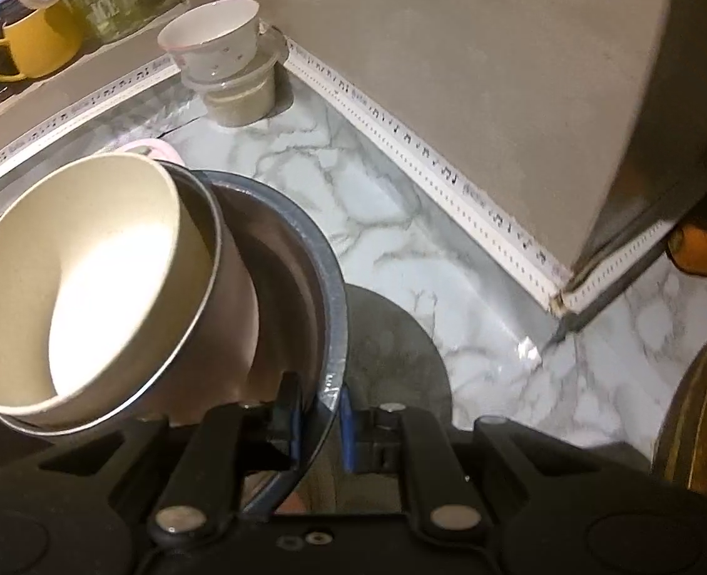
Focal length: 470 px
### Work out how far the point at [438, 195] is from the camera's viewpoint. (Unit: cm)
about 34.1 cm

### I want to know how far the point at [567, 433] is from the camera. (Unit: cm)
about 28.9 cm

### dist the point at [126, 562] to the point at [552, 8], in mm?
about 235 mm

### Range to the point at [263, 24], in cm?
about 49.5 cm

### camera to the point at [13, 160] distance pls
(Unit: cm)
about 44.5 cm

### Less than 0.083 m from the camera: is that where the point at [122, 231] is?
no

